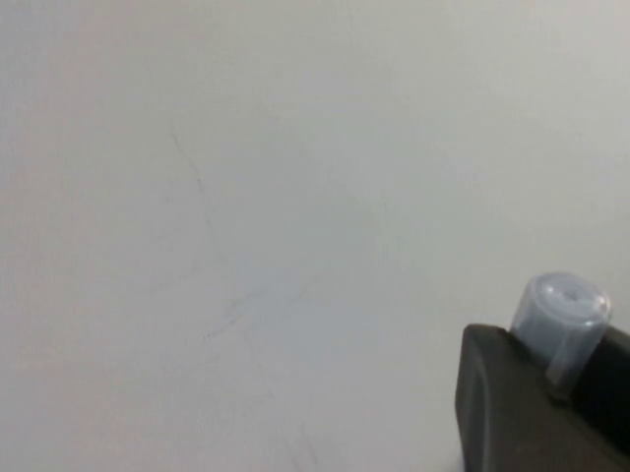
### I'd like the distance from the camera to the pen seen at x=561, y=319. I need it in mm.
96 mm

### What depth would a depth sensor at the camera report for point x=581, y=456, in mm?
65 mm

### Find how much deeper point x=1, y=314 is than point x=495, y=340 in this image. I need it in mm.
142 mm

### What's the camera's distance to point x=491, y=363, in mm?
96 mm

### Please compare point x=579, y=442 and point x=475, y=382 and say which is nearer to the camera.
Point x=579, y=442

